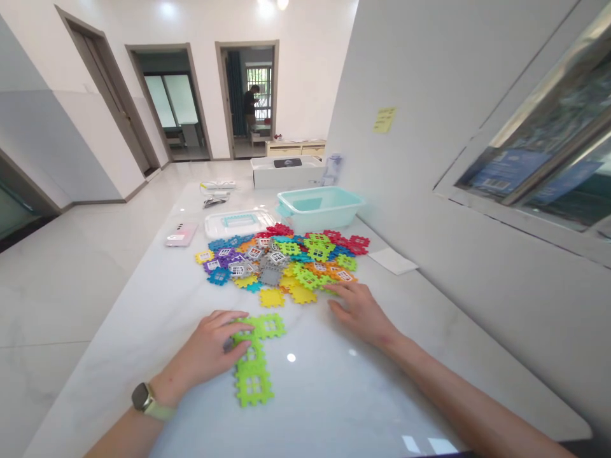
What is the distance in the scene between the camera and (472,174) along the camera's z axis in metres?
0.470

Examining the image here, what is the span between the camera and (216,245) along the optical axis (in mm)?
538

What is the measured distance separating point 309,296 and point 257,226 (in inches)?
13.11

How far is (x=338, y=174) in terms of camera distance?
882 millimetres

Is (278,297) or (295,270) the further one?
(295,270)

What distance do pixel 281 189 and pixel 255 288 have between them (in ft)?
2.228

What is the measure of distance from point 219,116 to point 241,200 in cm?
346.2

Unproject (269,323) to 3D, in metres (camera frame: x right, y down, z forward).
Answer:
(-0.068, 0.238, 0.373)

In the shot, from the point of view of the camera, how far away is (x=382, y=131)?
62.8 centimetres

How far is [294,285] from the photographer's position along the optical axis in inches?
17.82

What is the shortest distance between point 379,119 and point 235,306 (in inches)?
29.48

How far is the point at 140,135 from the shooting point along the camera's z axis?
255.1 centimetres

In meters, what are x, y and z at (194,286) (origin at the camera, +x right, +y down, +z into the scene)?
(-0.255, 0.178, 0.412)

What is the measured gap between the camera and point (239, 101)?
4958 mm

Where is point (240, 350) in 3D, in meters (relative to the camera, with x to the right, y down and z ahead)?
(-0.102, 0.254, 0.297)

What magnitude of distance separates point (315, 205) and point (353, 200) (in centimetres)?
13.2

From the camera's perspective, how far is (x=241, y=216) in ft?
2.277

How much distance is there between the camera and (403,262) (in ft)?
1.942

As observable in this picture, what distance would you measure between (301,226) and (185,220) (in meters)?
0.423
